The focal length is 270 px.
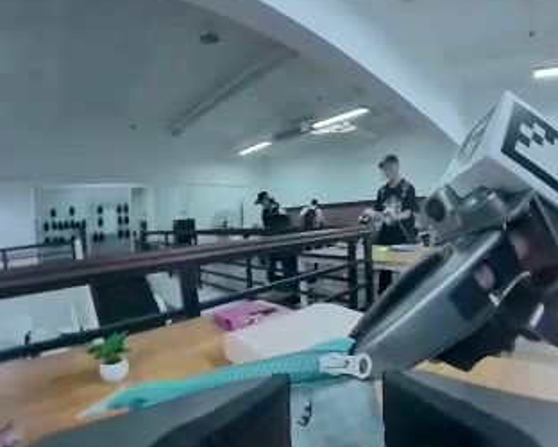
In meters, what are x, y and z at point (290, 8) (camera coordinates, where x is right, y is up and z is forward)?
(0.018, 1.125, 1.217)

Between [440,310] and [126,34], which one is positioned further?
[126,34]

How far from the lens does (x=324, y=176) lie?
5.503m

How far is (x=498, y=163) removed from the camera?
0.109m

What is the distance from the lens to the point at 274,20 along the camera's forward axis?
1230 millimetres

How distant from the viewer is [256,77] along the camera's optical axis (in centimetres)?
371.5

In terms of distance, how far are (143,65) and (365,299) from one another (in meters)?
3.938

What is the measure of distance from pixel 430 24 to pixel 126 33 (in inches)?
136.69

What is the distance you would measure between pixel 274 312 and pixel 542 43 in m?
4.552

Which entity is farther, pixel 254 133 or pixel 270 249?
pixel 254 133

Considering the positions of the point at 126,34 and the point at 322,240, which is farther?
the point at 126,34

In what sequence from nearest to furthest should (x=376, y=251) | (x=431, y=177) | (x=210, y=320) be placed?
(x=210, y=320) < (x=376, y=251) < (x=431, y=177)

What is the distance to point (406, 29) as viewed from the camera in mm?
2235

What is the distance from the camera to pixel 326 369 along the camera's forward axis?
11.5 cm

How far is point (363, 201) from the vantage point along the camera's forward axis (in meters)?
5.052

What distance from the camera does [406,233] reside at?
2296 mm

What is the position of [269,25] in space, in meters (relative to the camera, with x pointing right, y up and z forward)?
(-0.087, 1.043, 1.276)

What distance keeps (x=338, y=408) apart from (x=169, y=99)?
5168mm

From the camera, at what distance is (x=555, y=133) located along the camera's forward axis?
0.110m

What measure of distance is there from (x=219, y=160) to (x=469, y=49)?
16.507ft

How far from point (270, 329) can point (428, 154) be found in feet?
15.800

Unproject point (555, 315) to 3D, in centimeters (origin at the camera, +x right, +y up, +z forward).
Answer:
(16.0, -5.3, 10.2)

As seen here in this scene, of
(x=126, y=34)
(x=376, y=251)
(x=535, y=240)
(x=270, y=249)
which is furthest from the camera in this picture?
(x=126, y=34)
